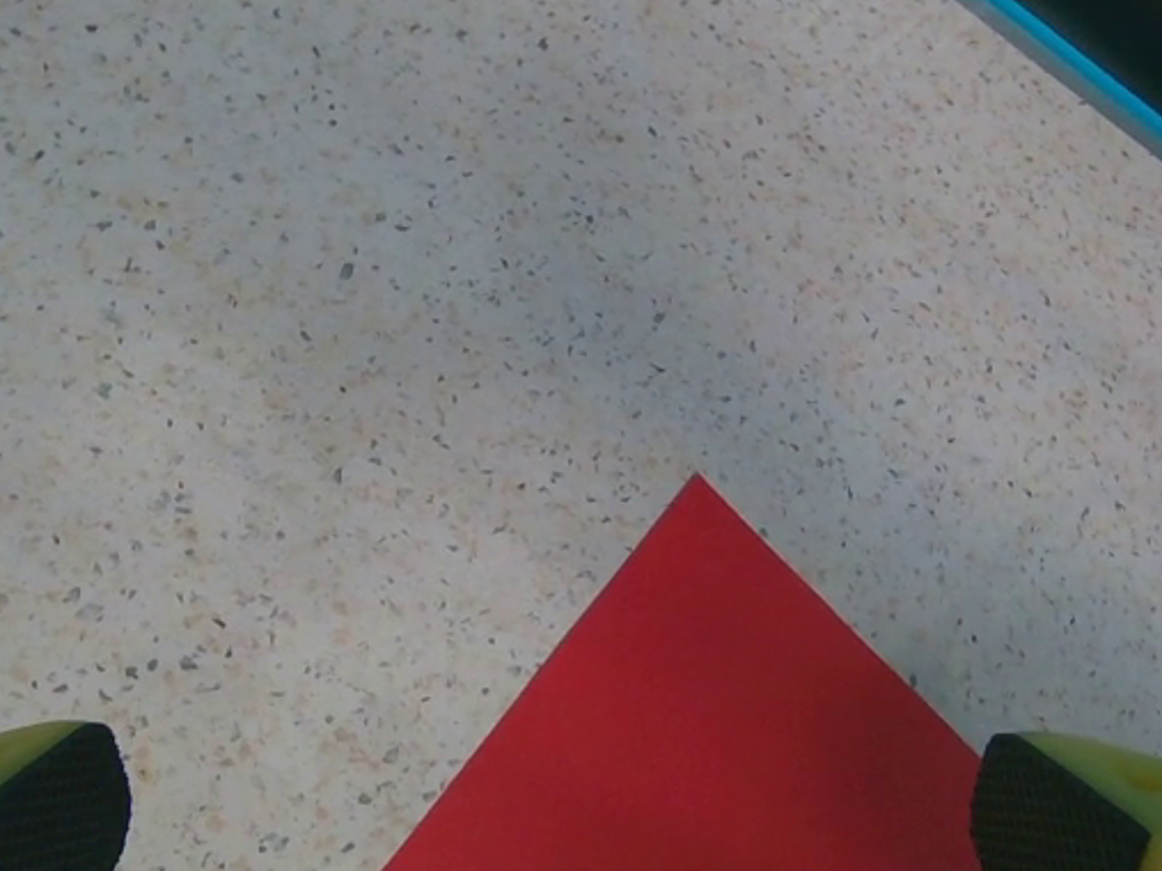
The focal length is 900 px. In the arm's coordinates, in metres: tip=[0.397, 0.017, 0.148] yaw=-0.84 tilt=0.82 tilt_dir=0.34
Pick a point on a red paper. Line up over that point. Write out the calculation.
Red paper: pixel (711, 803)
Going straight down, the gripper lands at: (340, 720)
Offset right in the picture ≈ 0.103 m
Offset up in the picture ≈ -0.023 m
Picture right, in the arm's axes = (cos(yaw), sin(yaw)) = (cos(-0.84), sin(-0.84)) = (0.667, -0.745)
Picture up, in the arm's axes = (-sin(yaw), cos(yaw)) = (0.745, 0.667)
Move = offset right × picture right + offset up × picture up = 0.103 × (0.667, -0.745) + (-0.023) × (0.745, 0.667) = (0.052, -0.092) m
Target = tip + move = (0.397, 0.017) + (0.052, -0.092) = (0.449, -0.075) m
Distance to move = √(0.052² + (-0.092)²) = 0.106 m
Lined up to begin with (within 0.02 m)? 0.106 ≥ 0.02, so no
